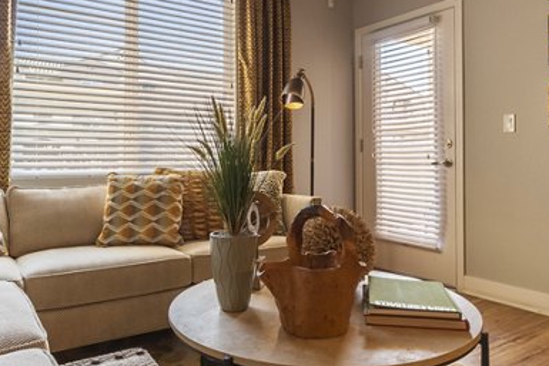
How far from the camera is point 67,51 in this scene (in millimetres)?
2873

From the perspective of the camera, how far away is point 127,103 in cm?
310

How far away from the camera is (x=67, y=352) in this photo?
7.55 feet

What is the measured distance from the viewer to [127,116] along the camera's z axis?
311cm

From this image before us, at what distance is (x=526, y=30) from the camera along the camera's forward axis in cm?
288

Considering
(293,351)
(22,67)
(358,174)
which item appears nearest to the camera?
(293,351)

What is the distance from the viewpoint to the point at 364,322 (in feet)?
4.36

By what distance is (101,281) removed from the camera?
211cm

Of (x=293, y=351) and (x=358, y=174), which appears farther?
(x=358, y=174)

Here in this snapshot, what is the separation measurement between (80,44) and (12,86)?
501 millimetres

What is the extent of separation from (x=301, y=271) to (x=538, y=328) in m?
2.07

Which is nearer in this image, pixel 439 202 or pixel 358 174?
pixel 439 202

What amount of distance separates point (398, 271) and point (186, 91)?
218 centimetres

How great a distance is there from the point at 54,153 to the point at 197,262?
1220 millimetres

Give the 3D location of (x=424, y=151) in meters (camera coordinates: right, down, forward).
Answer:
(1.12, -0.24, 3.56)

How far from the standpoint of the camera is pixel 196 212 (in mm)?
2814

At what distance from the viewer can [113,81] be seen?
3038mm

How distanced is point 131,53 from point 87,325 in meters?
1.82

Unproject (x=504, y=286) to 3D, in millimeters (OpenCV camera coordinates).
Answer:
(1467, 660, 3095)

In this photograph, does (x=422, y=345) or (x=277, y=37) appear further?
(x=277, y=37)

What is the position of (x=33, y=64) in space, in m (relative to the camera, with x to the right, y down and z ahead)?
(-1.45, -0.71, 2.76)

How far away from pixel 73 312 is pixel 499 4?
306 cm

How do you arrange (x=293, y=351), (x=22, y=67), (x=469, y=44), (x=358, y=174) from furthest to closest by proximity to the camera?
(x=358, y=174)
(x=469, y=44)
(x=22, y=67)
(x=293, y=351)
